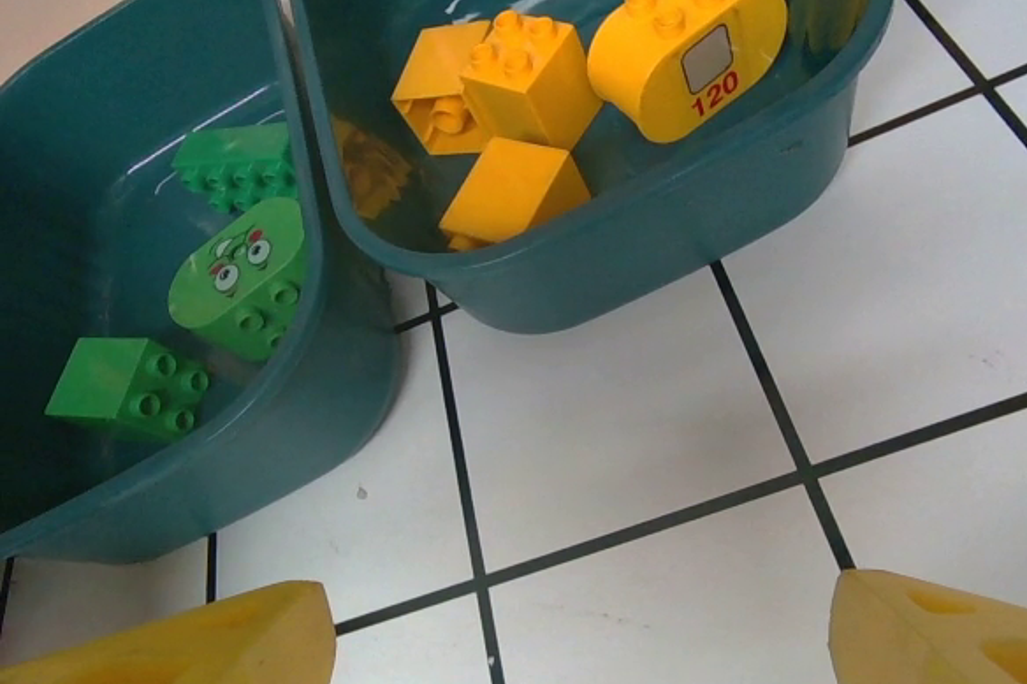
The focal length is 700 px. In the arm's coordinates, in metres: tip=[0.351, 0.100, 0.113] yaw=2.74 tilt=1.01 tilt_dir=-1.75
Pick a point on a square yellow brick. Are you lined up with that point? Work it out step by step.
Square yellow brick: pixel (428, 97)
Where the gripper would land if it went straight down: (711, 676)
Gap right in the picture ≈ -0.074 m
Gap up in the picture ≈ 0.197 m
Picture right, in the arm's axes = (cos(yaw), sin(yaw)) = (cos(2.74), sin(2.74)) = (-0.920, 0.391)
Picture up, in the arm's axes = (-sin(yaw), cos(yaw)) = (-0.391, -0.920)
Move = gap right × picture right + gap up × picture up = -0.074 × (-0.920, 0.391) + 0.197 × (-0.391, -0.920) = (-0.009, -0.210) m
Target = tip + move = (0.351, 0.100) + (-0.009, -0.210) = (0.342, -0.110) m
Distance to move = √((-0.009)² + (-0.210)²) = 0.210 m
Lined up (within 0.02 m)? 0.210 ≥ 0.02, so no
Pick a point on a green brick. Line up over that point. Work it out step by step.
Green brick: pixel (131, 387)
Where the gripper would land if it went straight down: (711, 676)
Gap right in the picture ≈ -0.189 m
Gap up in the picture ≈ 0.099 m
Picture right, in the arm's axes = (cos(yaw), sin(yaw)) = (cos(2.74), sin(2.74)) = (-0.920, 0.391)
Picture up, in the arm's axes = (-sin(yaw), cos(yaw)) = (-0.391, -0.920)
Move = gap right × picture right + gap up × picture up = -0.189 × (-0.920, 0.391) + 0.099 × (-0.391, -0.920) = (0.135, -0.165) m
Target = tip + move = (0.351, 0.100) + (0.135, -0.165) = (0.486, -0.065) m
Distance to move = √(0.135² + (-0.165)²) = 0.213 m
Lined up to begin with (within 0.02 m)? 0.213 ≥ 0.02, so no
